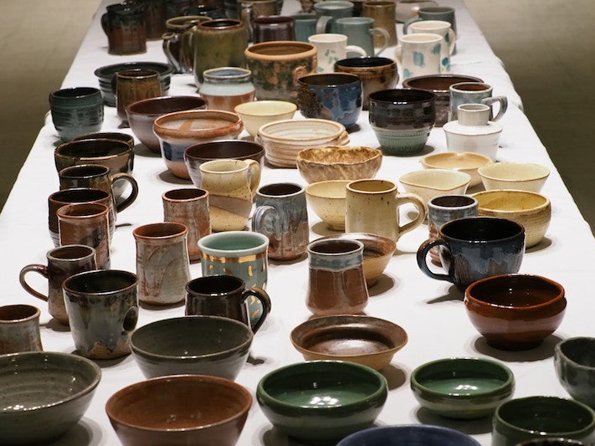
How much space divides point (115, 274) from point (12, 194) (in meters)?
0.84

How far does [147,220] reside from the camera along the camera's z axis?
2.25 meters

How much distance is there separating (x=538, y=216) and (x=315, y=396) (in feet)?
2.46

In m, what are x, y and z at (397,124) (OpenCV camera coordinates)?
(0.24, -0.24, 2.59)

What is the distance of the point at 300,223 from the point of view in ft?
6.52

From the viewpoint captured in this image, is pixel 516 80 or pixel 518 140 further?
pixel 516 80

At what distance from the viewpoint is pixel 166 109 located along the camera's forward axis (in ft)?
9.18

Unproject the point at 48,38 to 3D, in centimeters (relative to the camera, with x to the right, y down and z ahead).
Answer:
(-151, -112, 652)

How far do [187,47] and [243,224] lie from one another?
4.46 ft

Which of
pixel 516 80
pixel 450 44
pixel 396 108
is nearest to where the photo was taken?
pixel 396 108

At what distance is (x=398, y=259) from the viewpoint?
2012 mm

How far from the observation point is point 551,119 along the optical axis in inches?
206

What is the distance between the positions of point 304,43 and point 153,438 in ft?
6.99

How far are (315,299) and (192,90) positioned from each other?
5.51 feet

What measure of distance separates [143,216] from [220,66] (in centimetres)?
105

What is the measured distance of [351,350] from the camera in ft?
5.24

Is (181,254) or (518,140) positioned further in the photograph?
(518,140)

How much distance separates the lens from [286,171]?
2.55 meters

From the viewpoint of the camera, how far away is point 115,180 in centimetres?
217

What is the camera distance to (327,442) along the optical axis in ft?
4.40

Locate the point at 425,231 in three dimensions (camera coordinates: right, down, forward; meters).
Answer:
(0.26, 0.02, 2.15)

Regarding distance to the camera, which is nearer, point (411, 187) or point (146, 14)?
point (411, 187)

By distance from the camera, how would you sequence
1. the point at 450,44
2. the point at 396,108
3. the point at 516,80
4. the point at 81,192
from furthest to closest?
1. the point at 516,80
2. the point at 450,44
3. the point at 396,108
4. the point at 81,192
